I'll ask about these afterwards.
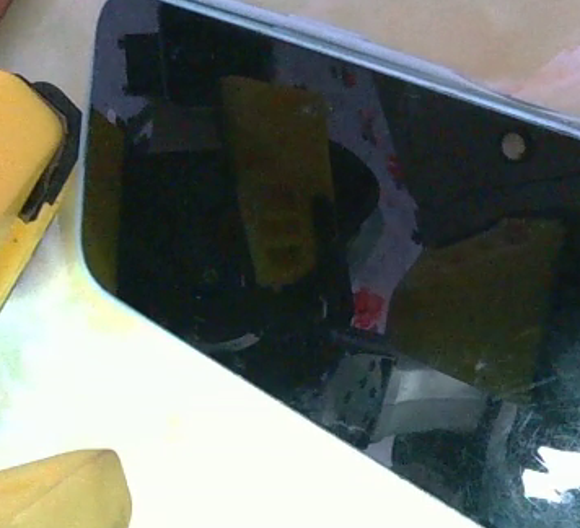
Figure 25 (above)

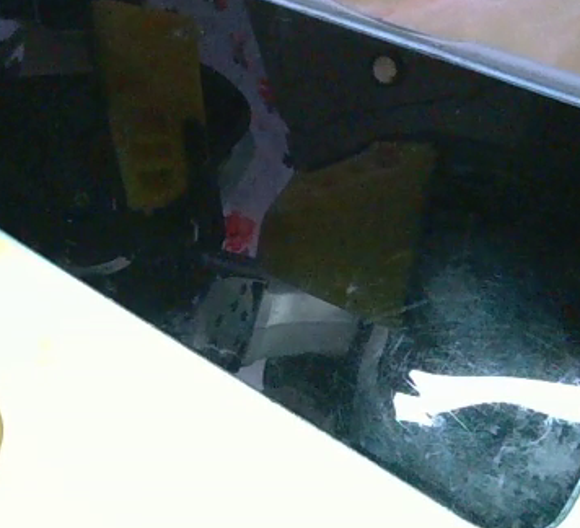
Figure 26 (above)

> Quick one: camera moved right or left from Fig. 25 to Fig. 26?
right
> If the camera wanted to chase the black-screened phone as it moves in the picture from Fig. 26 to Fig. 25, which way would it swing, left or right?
right
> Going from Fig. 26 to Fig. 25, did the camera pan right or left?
left
